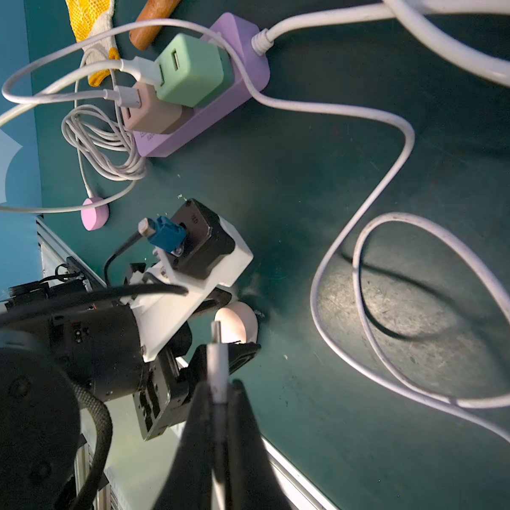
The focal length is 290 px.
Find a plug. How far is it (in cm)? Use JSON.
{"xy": [195, 64], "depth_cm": 19.2}
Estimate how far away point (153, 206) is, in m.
0.368
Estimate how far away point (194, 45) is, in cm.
19.3
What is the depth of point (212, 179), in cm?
29.0
